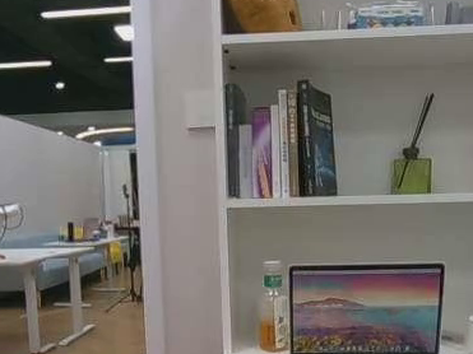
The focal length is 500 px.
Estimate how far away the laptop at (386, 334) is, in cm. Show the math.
True span ≈ 29.3 cm
Edges: (291, 334), (439, 334)
Apparent span = 439 - 291 = 148 px
Depth = focal length * true span / apparent span = 500 * 29.3 / 148 = 99.0 cm
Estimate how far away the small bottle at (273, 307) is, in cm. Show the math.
True span ≈ 20.0 cm
Edges: (273, 261), (273, 350)
Apparent span = 350 - 261 = 89 px
Depth = focal length * true span / apparent span = 500 * 20.0 / 89 = 112.4 cm
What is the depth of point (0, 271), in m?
4.35
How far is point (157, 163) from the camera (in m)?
1.34
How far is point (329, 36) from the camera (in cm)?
101.6
